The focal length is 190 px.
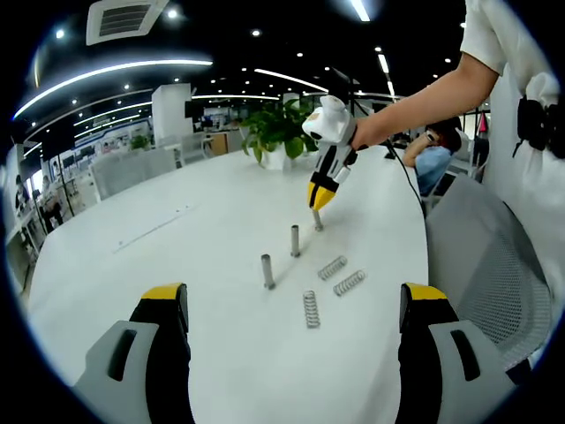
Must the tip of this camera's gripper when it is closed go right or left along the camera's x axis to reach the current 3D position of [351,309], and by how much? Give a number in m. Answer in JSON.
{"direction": "right", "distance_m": 0.078}

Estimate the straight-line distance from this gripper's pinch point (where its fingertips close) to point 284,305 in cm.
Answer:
13.2

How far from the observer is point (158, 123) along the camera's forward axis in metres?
4.07

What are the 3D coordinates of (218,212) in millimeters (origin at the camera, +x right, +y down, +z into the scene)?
(-188, 16, 467)

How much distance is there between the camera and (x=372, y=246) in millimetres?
326

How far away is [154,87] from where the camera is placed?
3643 mm

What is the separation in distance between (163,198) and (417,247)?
77.3 centimetres

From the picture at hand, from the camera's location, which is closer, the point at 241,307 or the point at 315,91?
the point at 241,307

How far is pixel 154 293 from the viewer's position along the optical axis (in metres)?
0.07

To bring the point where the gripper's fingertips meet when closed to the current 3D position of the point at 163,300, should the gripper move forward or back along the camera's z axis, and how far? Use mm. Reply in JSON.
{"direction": "back", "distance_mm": 45}

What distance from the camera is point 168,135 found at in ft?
14.04

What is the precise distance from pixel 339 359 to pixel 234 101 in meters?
7.05

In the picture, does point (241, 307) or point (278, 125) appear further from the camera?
point (278, 125)

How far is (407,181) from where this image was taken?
67.1 cm

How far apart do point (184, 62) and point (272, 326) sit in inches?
189.78

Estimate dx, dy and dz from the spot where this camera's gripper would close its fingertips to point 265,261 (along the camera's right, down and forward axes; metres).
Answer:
(-0.035, 0.011, 0.113)

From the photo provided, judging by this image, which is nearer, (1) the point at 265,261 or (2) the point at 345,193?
(1) the point at 265,261

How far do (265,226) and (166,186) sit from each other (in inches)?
22.75

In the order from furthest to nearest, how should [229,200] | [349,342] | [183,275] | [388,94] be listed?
1. [388,94]
2. [229,200]
3. [183,275]
4. [349,342]

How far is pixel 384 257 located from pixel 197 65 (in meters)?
5.54

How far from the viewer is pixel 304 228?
0.39 m

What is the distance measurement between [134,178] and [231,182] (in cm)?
62.4

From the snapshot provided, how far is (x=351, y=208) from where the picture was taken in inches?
18.34

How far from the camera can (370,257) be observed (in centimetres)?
30.1

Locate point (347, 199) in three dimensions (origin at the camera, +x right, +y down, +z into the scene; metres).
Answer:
(0.166, -0.021, 0.521)

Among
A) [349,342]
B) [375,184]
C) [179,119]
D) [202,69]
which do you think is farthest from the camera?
[179,119]

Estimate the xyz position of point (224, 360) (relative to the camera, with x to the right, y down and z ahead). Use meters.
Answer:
(-0.073, 0.173, 0.146)
